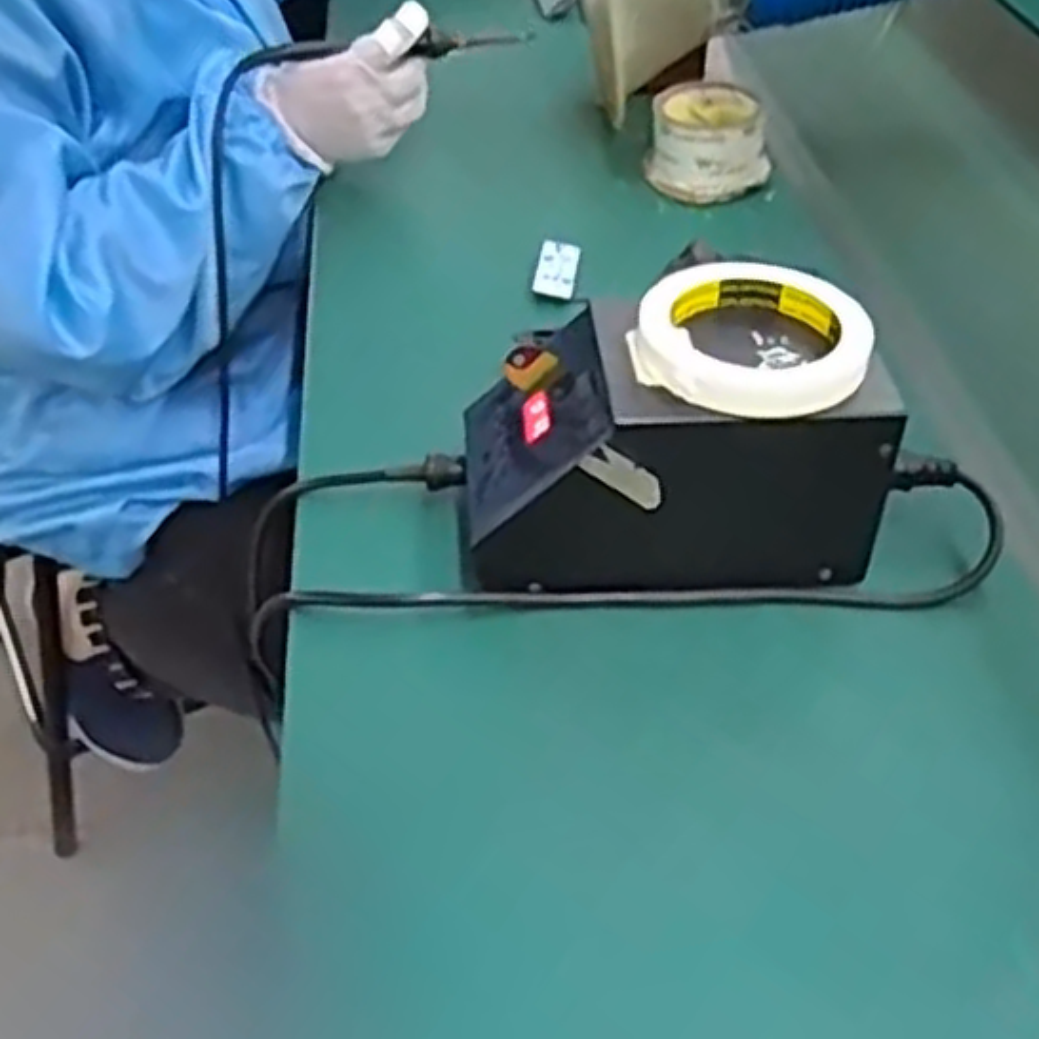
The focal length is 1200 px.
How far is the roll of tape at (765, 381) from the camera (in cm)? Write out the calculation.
Edge pixels: (636, 311), (869, 370)
Actual span ~ 10.7 cm
Span in the image = sqrt((869 - 636)**2 + (370 - 311)**2) = 240 px
Depth = focal length * actual span / span in the image = 1200 * 10.7 / 240 = 53.5 cm
